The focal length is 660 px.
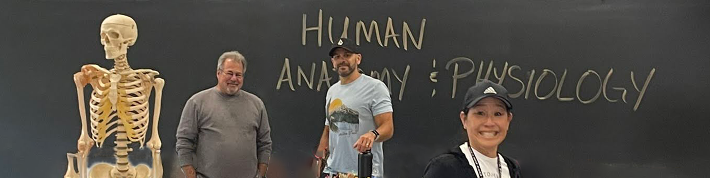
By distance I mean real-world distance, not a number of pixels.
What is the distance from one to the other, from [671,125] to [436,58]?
1.53m

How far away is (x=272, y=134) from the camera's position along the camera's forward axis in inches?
171

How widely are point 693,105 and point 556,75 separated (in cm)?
86

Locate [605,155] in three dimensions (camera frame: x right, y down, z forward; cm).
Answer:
(160, 42, 423)

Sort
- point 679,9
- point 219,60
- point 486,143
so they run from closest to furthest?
point 486,143, point 219,60, point 679,9

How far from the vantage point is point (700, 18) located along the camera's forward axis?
4109 mm

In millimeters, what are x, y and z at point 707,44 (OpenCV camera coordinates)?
(2182, -275, 4105)

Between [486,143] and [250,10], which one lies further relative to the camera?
[250,10]

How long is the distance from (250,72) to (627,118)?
2.42m

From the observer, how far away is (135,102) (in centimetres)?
327

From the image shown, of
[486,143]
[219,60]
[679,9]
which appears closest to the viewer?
[486,143]

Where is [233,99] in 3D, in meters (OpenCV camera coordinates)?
(-0.60, 0.05, 3.25)

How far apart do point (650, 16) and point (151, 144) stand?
3.07m

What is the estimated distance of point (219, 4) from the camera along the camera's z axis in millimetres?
4320

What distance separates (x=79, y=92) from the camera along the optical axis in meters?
3.14

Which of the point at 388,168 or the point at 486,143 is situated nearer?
the point at 486,143

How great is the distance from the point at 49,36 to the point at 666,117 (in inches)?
157

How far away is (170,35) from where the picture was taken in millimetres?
4328

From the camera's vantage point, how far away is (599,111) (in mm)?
4207

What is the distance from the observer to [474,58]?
4234 mm

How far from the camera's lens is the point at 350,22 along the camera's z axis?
4277 millimetres

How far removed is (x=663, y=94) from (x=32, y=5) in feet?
13.5

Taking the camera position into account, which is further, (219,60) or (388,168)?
(388,168)
